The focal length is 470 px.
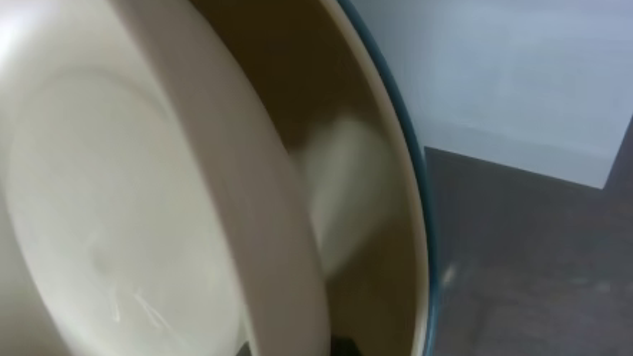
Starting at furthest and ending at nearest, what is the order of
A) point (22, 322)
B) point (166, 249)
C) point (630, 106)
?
point (22, 322)
point (166, 249)
point (630, 106)

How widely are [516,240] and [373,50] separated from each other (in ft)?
0.244

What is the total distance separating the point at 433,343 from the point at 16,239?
0.528 ft

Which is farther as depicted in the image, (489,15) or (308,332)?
(489,15)

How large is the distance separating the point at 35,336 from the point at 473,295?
16.2 cm

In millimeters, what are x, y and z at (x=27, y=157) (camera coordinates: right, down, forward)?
(-103, -7, 159)

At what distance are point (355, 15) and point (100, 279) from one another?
126mm

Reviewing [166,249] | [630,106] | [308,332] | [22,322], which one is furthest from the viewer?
[22,322]

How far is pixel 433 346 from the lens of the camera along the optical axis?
0.167 metres

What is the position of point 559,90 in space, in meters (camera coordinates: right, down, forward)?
(0.066, -0.024, 0.132)

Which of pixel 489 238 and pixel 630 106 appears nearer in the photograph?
pixel 630 106

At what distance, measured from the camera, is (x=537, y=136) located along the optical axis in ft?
0.449

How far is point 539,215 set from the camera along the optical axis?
0.142m

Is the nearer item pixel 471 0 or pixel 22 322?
pixel 471 0

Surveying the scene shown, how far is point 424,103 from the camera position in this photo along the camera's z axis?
149mm

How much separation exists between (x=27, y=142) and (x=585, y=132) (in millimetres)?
176

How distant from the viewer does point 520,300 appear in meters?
0.149

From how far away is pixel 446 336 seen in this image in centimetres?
16.3

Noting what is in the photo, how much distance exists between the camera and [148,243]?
148 mm

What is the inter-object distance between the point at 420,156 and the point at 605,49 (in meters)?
0.056

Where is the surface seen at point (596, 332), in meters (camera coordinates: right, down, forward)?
(0.083, 0.046, 0.142)

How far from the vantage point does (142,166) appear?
0.465 feet

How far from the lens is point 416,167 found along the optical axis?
0.154 metres
